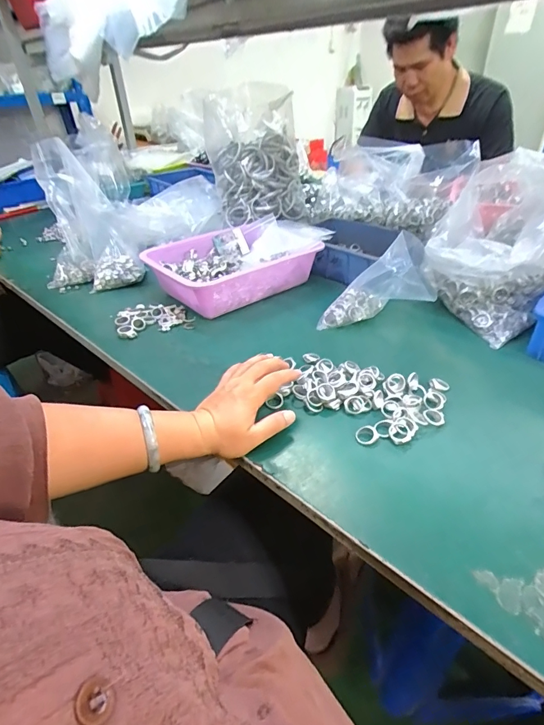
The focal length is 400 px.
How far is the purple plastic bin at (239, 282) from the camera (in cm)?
76.7
